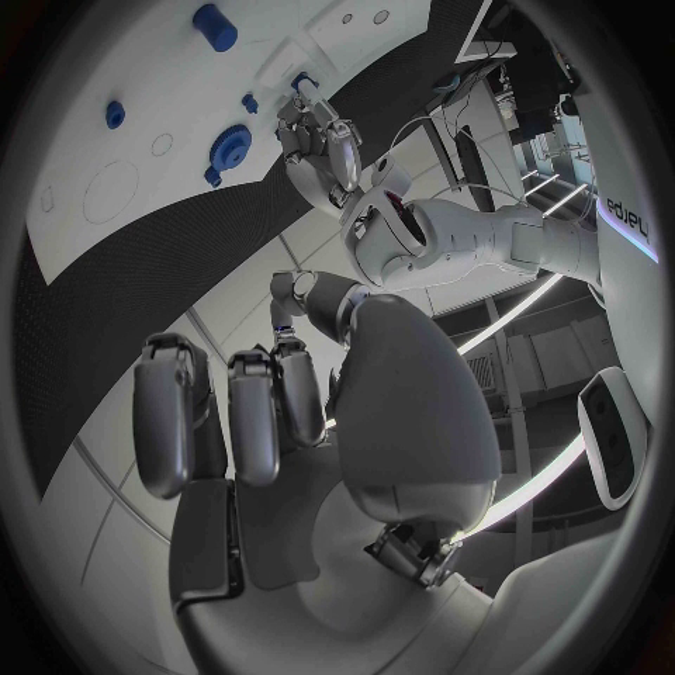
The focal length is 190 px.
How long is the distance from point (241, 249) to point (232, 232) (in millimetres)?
225

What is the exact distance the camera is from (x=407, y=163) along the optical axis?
3.860 feet

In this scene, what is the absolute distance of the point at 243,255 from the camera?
79.1cm

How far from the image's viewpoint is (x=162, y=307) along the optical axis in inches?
16.06

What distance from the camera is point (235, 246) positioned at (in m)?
0.603

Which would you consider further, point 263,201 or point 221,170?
point 263,201

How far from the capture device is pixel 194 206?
0.235 metres

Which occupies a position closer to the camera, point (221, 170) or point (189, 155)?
point (189, 155)

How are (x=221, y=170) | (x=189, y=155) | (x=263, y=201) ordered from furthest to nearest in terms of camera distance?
(x=263, y=201) → (x=221, y=170) → (x=189, y=155)

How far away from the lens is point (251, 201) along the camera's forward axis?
0.402 meters

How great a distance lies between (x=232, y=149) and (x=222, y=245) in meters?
0.379

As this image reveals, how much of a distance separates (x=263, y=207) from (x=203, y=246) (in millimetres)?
215

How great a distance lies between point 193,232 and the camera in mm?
294

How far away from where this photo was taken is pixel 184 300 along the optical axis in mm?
542

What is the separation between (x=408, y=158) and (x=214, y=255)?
4.778ft

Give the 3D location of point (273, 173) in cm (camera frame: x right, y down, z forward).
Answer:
(-13.5, -29.9, 36.1)

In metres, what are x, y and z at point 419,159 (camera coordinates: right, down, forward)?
(0.664, -1.091, 1.128)

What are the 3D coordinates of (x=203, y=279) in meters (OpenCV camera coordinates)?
(-0.450, -0.162, 0.560)

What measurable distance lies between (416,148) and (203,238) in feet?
5.000

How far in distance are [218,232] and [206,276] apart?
23.3cm

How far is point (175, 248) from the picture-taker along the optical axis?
27.5 centimetres

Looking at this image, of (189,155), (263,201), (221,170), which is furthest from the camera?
(263,201)
